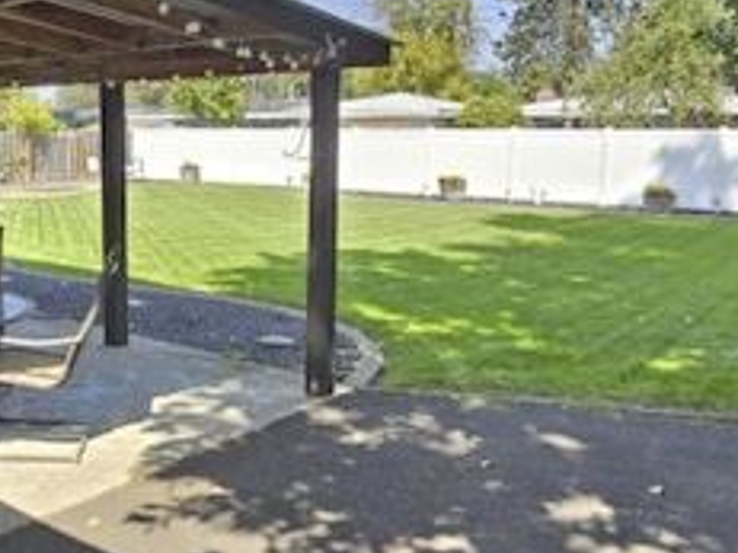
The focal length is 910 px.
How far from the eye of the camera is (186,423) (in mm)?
4646

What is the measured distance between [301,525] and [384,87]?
2996 cm

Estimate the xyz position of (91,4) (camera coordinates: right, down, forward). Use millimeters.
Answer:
(-1355, -1320, 4247)

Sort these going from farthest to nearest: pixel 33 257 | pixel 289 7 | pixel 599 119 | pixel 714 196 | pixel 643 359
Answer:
pixel 599 119
pixel 714 196
pixel 33 257
pixel 643 359
pixel 289 7

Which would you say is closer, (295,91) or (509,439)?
(509,439)

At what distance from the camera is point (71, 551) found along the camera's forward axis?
318 cm

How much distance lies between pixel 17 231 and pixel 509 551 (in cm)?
1061

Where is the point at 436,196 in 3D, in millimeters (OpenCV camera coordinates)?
(1282, -1703, 19948)

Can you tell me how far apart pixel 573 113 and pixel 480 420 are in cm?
1956

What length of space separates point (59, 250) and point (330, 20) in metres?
7.23

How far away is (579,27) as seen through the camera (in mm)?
28536

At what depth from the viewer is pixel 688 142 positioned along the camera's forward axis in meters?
17.6

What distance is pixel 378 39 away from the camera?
4938 millimetres

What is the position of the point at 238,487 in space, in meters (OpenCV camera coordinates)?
(-0.58, 0.90, 3.88)

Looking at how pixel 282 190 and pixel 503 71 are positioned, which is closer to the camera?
pixel 282 190

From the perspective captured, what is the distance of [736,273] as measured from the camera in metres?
10.5

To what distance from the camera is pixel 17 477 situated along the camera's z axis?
379 cm

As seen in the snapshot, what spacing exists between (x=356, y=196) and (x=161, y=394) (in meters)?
15.0

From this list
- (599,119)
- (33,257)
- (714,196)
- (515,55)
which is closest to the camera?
(33,257)

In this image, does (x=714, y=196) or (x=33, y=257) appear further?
(x=714, y=196)

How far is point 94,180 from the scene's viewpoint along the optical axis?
2103 centimetres

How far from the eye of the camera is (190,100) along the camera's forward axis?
27251 millimetres

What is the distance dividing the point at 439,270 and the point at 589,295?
1.82 m
